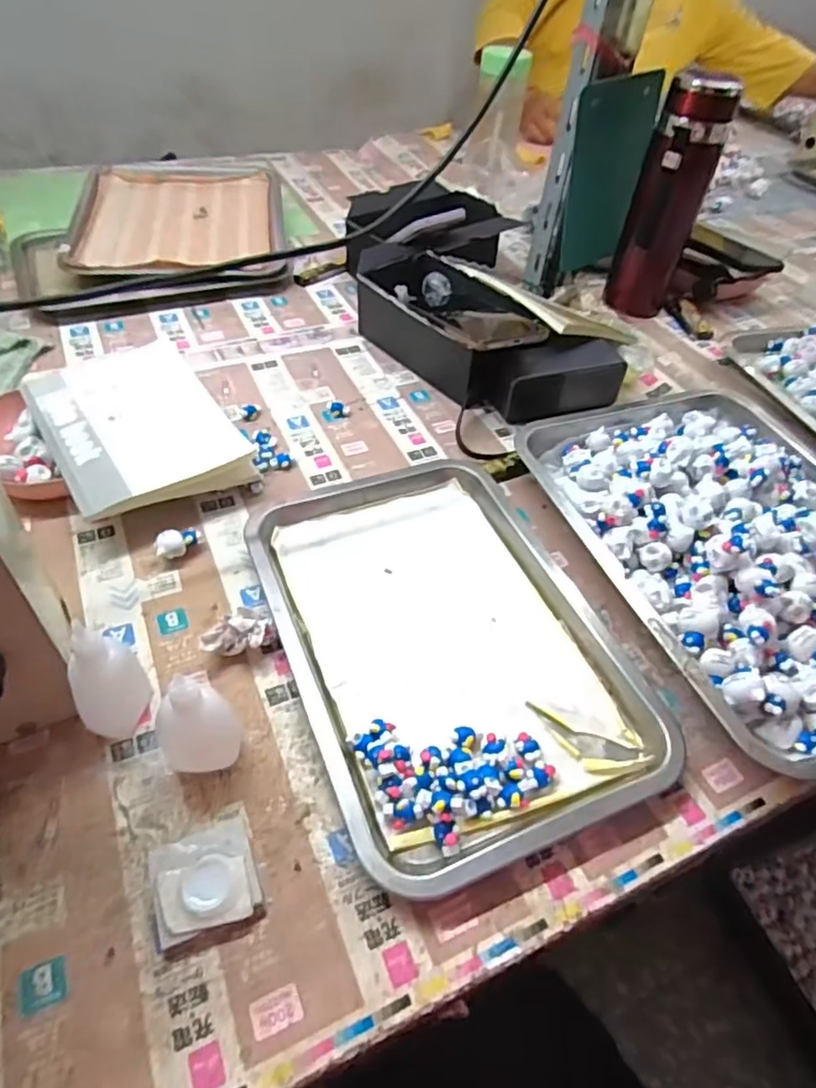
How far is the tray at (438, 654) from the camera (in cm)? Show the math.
Opposite edges: (366, 479), (543, 851)
True size ≈ 28.4 cm
Apparent size = √((543 - 366)² + (851 - 479)²) = 412 px
Focal length ≈ 630 px
Distance from the camera = focal length · true size / apparent size = 630 · 28.4 / 412 = 43.4 cm
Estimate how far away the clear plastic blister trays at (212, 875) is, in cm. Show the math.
Opposite edges: (152, 904), (255, 863)
True size ≈ 5.8 cm
Apparent size = √((255 - 152)² + (904 - 863)²) = 111 px
Distance from the camera = focal length · true size / apparent size = 630 · 5.8 / 111 = 32.9 cm
